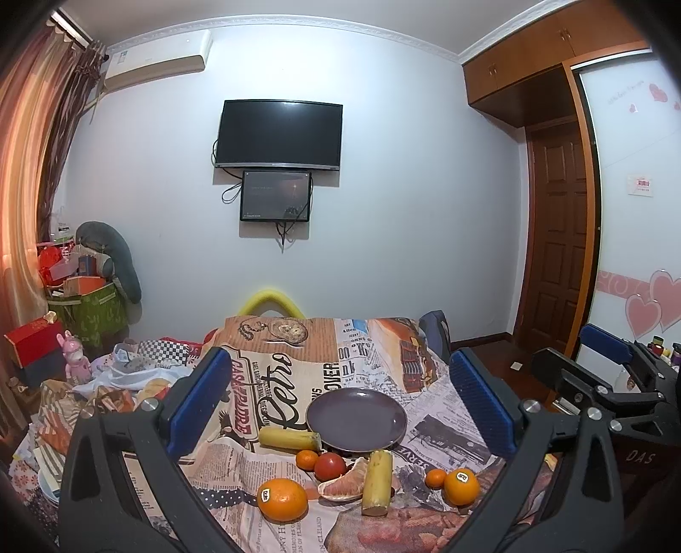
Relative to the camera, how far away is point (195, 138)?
1259 millimetres

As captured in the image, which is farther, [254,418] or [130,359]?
[130,359]

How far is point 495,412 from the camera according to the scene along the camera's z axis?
71 mm

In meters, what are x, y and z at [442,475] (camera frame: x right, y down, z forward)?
(0.154, 0.308, 0.290)

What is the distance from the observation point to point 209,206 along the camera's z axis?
136.4 centimetres

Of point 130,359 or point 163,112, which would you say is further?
point 163,112

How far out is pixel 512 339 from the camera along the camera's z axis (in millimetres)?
2044

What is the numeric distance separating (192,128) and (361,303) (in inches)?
62.03

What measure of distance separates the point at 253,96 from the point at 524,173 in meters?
2.278

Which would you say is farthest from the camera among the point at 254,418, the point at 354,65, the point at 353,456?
the point at 354,65

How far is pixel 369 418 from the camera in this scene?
1.527ft

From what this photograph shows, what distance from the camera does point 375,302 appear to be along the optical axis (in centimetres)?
172.0

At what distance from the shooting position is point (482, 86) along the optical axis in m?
1.395

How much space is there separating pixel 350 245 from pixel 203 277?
92.5 centimetres

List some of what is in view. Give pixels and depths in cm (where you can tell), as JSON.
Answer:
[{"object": "cloth-covered worktop", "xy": [451, 430], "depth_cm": 42.2}, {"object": "stickered orange", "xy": [282, 499]}, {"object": "empty purple plate", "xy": [356, 419], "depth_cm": 46.2}]

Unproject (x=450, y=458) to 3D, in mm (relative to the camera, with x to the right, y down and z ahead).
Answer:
(191, 323, 345)

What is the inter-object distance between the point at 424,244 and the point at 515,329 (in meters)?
1.301

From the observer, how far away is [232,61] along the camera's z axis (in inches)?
46.84
